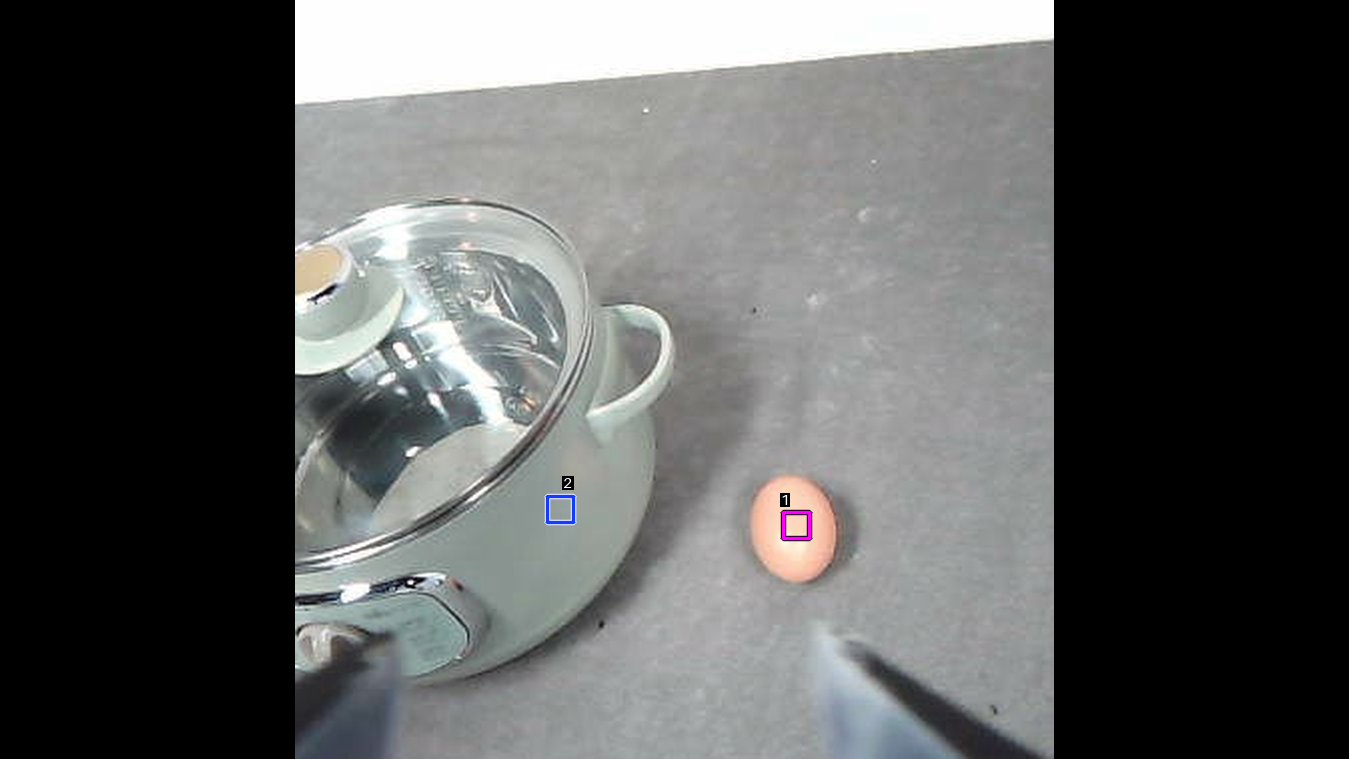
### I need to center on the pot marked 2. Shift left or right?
left

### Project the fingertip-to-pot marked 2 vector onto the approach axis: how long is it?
26.6 centimetres

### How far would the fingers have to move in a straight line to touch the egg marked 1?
32.1 centimetres

